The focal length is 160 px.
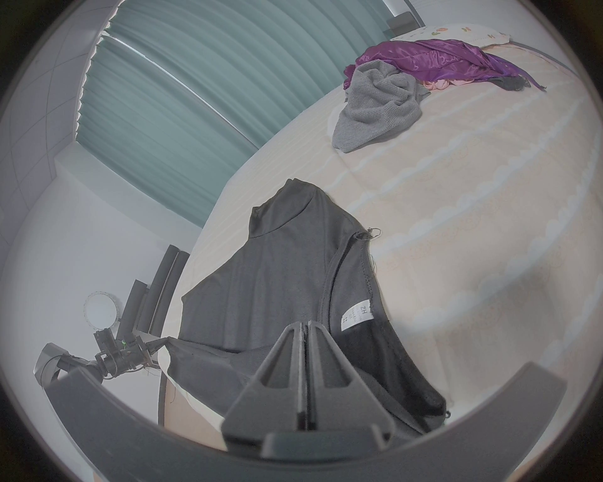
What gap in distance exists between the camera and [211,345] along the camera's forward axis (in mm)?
262

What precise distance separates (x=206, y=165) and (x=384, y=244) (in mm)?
2082

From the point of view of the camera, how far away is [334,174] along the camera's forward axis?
27.3 cm

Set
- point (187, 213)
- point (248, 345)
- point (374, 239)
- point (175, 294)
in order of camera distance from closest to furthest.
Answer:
1. point (374, 239)
2. point (248, 345)
3. point (175, 294)
4. point (187, 213)

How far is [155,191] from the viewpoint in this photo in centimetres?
185.5

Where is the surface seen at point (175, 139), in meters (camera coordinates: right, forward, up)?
(-1.388, 1.327, 1.116)

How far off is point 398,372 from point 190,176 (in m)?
2.378

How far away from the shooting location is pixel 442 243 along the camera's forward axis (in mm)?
116

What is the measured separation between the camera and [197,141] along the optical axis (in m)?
1.381

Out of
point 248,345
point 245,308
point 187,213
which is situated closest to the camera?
point 248,345

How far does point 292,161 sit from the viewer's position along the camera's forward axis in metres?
0.451

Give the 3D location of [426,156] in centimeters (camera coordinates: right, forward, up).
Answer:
(16.2, 16.4, 11.0)

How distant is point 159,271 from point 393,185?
2.499 metres

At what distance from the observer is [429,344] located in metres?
0.089

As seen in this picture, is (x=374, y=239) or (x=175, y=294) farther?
(x=175, y=294)

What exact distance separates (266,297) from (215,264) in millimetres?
304

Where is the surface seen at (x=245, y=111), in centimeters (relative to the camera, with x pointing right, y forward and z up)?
(-50.2, 118.5, 116.1)

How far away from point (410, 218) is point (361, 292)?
0.092m

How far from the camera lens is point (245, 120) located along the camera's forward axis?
1249mm

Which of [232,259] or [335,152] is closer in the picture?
[335,152]

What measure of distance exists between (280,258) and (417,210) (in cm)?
19.8

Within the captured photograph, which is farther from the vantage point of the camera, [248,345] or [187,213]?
[187,213]

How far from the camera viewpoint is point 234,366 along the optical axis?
0.562ft
